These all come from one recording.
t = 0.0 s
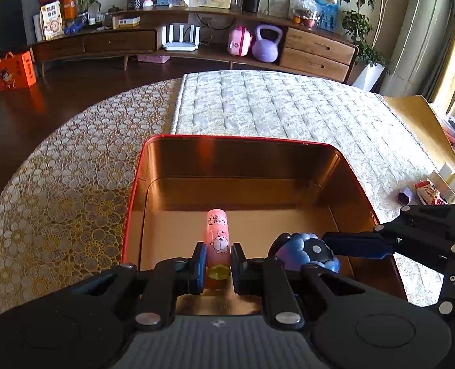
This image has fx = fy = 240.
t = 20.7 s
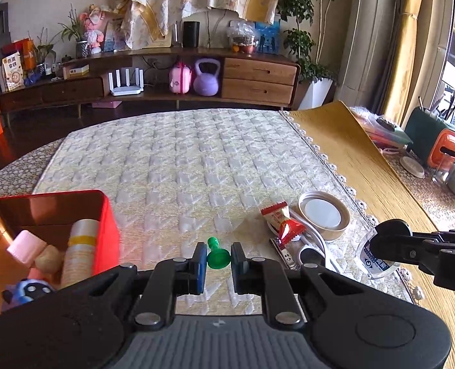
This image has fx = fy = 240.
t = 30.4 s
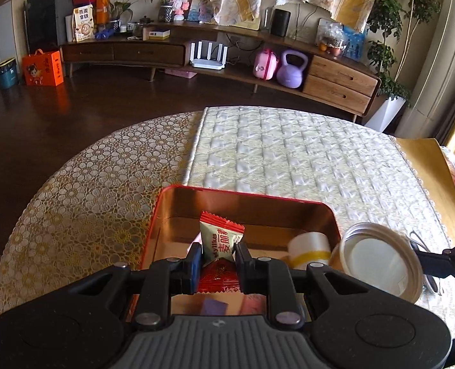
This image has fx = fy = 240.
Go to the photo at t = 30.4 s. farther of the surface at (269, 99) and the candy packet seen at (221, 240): The surface at (269, 99).
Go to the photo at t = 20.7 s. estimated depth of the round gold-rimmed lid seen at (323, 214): 11.6 in.
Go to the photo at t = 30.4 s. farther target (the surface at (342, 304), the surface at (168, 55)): The surface at (168, 55).
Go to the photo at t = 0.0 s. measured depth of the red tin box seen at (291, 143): 8.3 in.
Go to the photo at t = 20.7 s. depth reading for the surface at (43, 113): 63.8 in.
